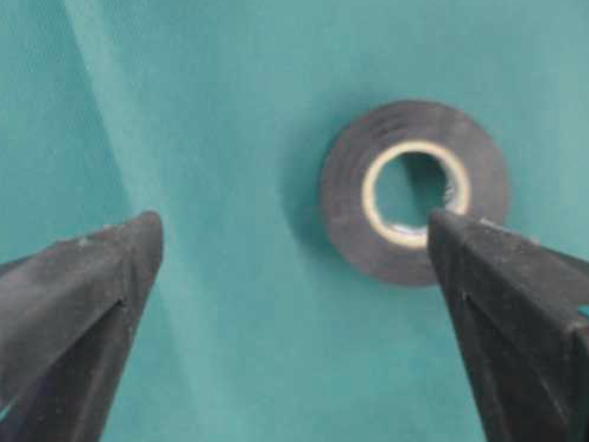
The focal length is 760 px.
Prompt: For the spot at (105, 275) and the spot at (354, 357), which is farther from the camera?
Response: the spot at (354, 357)

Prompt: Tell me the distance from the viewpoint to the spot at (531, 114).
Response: 11.0 in

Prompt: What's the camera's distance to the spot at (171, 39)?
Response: 10.8 in

